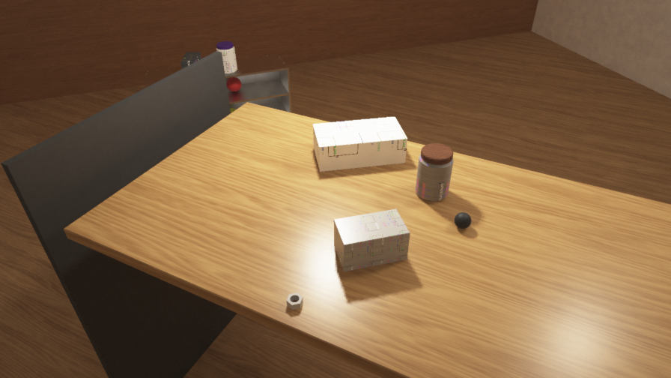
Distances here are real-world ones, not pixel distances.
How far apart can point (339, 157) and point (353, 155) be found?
3.4 centimetres

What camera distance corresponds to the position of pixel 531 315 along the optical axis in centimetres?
84.1

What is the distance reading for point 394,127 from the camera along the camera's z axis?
1.230 meters

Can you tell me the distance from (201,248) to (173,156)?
0.382 meters

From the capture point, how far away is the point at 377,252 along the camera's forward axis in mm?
918

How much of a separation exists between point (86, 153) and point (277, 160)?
450 mm

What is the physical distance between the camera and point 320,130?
1220mm

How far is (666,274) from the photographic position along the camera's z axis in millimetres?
915

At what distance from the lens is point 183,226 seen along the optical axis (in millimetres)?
1039

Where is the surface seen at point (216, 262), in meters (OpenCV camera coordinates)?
(-0.236, 0.144, 0.951)

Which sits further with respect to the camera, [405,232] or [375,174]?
[375,174]

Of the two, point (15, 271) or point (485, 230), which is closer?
point (485, 230)

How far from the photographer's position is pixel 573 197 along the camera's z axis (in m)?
1.110

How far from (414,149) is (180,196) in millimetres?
606

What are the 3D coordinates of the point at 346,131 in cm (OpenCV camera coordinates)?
(2.7, -14.5, 121.6)

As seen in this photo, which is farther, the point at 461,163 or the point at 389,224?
the point at 461,163

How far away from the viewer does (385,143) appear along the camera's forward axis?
1.185 metres
